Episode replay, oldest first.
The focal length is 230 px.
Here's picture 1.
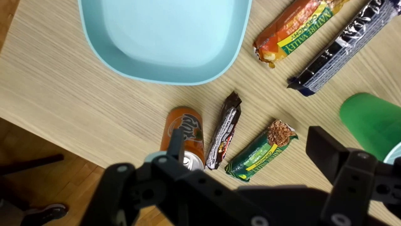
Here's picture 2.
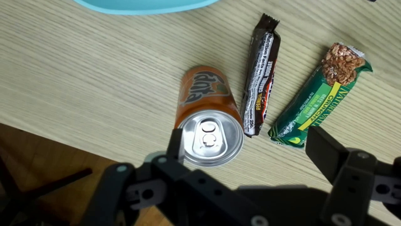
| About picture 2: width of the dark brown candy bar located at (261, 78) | 3 cm |
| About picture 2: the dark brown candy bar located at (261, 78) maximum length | 13 cm |
